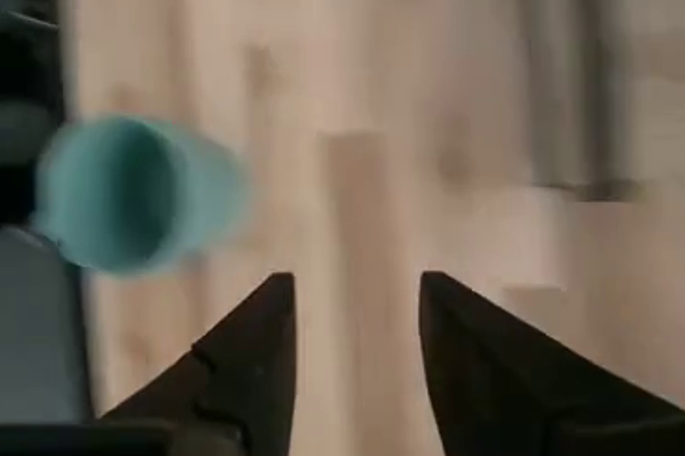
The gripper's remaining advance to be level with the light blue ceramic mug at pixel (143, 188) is 11 in.
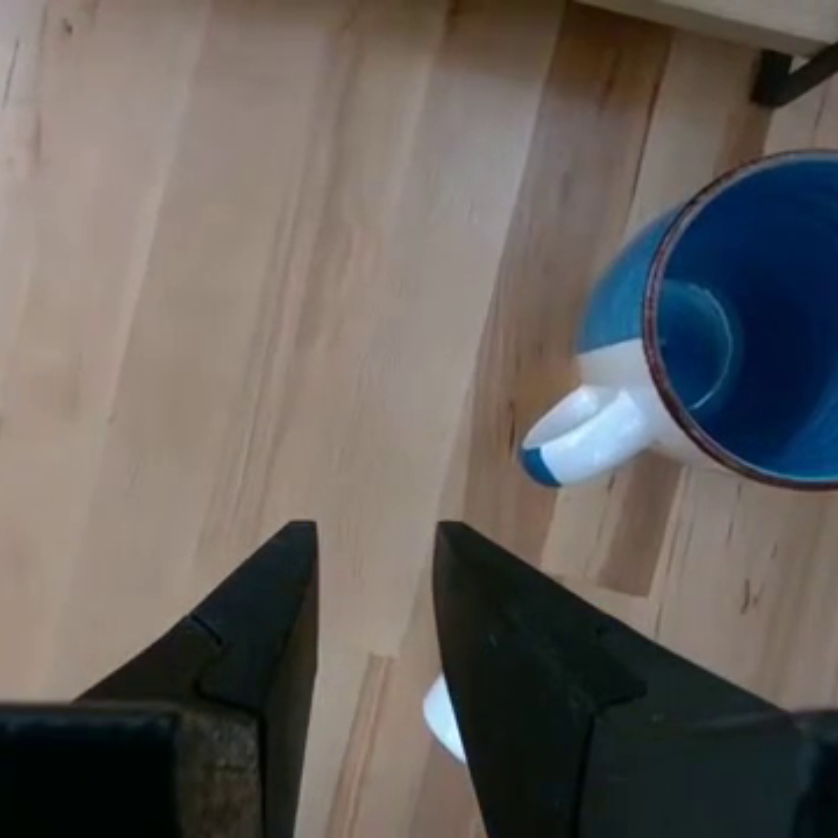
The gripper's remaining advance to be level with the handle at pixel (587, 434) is 4 in.
